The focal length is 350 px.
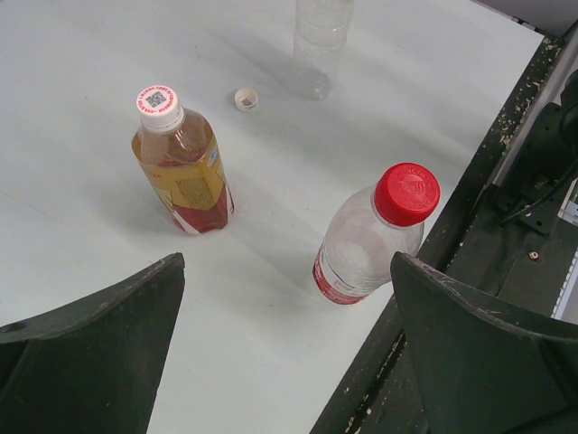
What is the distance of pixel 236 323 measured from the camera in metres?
0.370

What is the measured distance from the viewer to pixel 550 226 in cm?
41.9

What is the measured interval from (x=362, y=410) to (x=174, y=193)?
27.5cm

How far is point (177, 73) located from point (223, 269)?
11.45 inches

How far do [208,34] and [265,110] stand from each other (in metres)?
0.163

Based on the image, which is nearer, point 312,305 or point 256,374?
point 256,374

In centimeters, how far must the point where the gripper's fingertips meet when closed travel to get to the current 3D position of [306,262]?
25.2

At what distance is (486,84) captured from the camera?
0.514 meters

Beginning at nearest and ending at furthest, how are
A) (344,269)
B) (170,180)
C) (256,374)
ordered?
(344,269)
(170,180)
(256,374)

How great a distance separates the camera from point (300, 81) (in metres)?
0.472

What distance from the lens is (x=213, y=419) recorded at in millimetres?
336

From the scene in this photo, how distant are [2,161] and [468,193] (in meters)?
0.581

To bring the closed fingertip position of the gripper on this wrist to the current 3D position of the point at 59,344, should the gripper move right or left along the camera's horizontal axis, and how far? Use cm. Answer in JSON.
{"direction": "left", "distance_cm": 4.5}

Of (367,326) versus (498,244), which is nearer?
(367,326)

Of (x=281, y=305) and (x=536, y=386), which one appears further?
(x=281, y=305)

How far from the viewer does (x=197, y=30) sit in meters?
0.524

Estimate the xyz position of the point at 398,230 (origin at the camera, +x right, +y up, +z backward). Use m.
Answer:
(0.060, -0.006, -0.199)

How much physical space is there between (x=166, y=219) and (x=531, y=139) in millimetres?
474

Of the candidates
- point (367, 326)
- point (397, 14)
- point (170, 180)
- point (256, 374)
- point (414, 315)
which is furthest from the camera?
point (397, 14)

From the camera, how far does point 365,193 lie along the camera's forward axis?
8.72 inches

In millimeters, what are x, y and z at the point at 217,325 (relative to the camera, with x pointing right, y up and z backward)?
(-78, -110, -368)

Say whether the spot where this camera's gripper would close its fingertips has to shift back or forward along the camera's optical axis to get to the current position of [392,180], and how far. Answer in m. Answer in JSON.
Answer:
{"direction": "forward", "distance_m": 0.033}

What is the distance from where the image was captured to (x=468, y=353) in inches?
3.36

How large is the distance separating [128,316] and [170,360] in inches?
11.37

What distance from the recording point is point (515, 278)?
1.307 ft

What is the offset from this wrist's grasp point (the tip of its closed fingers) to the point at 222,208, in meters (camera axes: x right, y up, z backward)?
(-0.071, 0.029, -0.221)

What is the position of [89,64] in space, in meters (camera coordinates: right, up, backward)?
(-0.284, 0.218, -0.490)
